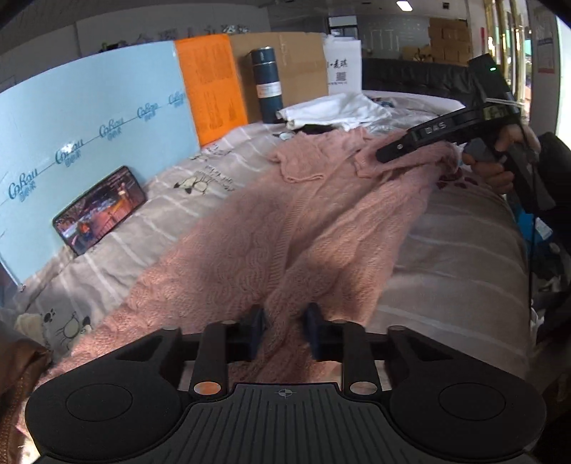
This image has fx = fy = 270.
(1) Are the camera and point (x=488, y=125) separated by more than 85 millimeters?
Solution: Yes.
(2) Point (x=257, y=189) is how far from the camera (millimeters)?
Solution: 307 millimeters.
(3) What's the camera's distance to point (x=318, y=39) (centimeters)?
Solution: 73.2 centimeters.
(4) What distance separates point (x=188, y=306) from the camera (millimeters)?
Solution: 185 millimeters.
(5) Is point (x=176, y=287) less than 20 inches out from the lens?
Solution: Yes.
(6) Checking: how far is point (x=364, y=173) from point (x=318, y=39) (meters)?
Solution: 0.776 meters.
